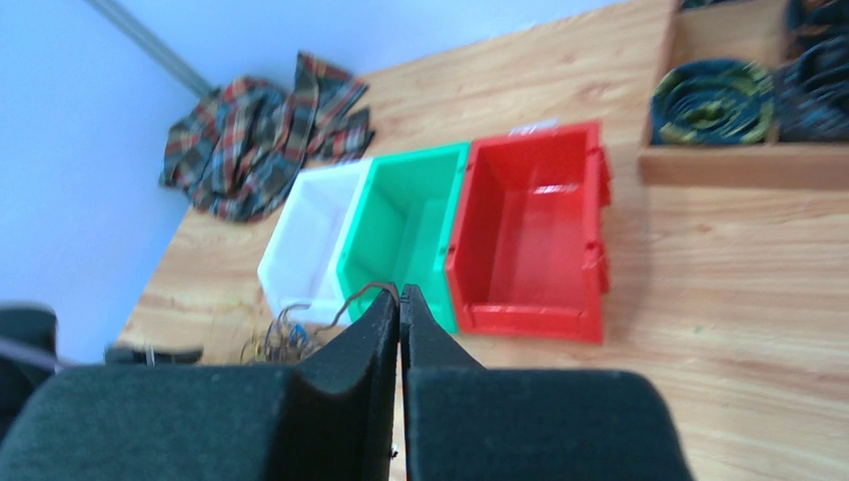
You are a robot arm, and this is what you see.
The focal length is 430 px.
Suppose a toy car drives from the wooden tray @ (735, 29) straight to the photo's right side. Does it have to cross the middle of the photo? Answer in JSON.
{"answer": "no"}
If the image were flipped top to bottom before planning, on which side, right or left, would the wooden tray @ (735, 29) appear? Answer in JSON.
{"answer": "right"}
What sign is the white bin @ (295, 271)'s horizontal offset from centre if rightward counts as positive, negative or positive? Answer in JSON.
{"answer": "negative"}
